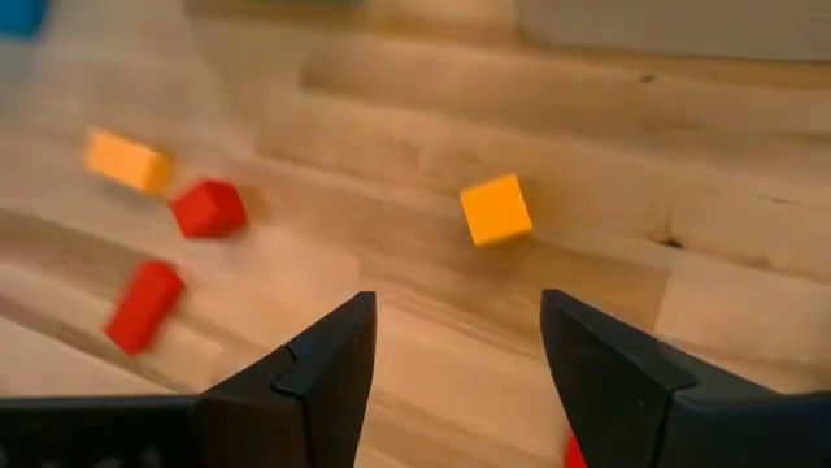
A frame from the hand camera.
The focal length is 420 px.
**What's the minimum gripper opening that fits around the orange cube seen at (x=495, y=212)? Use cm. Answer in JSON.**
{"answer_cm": 3.1}

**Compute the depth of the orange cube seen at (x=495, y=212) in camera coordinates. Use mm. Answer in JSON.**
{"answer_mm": 215}

